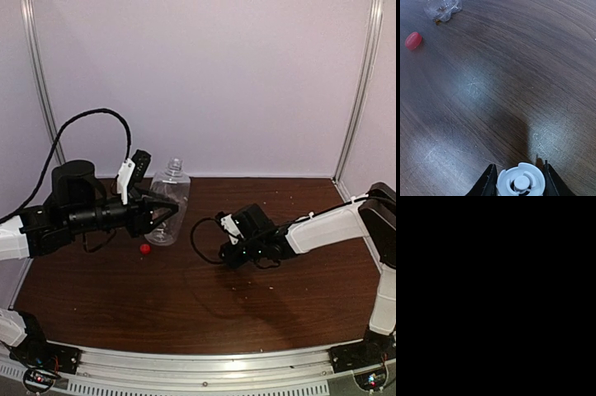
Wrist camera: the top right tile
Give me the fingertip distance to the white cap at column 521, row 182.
About 1.2 centimetres.
